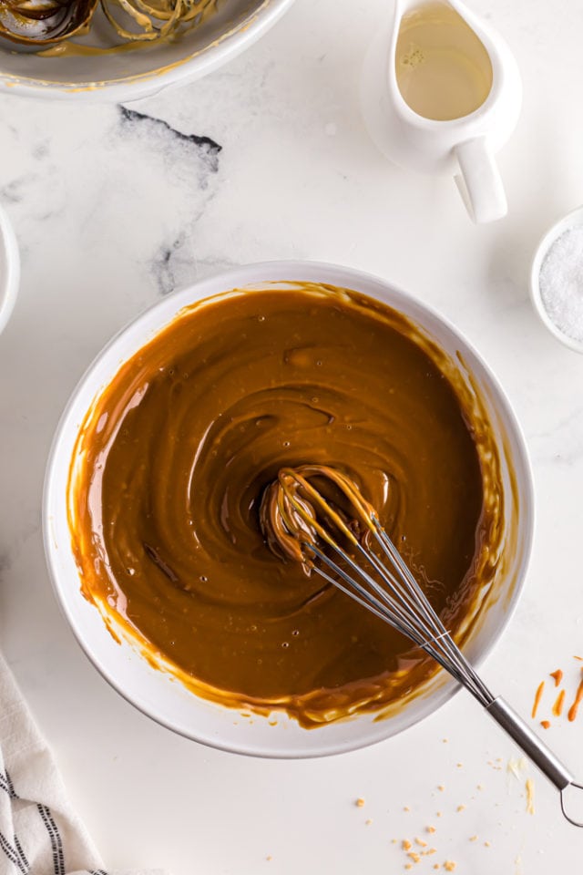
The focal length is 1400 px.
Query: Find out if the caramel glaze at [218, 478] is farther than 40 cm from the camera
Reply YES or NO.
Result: YES
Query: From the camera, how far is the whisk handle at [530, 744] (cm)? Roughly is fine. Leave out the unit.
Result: 62
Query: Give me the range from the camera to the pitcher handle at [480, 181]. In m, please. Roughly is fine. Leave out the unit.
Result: 0.64
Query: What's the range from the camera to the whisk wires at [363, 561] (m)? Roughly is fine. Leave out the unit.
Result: 0.67
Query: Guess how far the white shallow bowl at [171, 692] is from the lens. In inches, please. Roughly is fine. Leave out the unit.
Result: 26
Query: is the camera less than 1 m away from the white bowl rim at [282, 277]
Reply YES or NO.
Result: YES
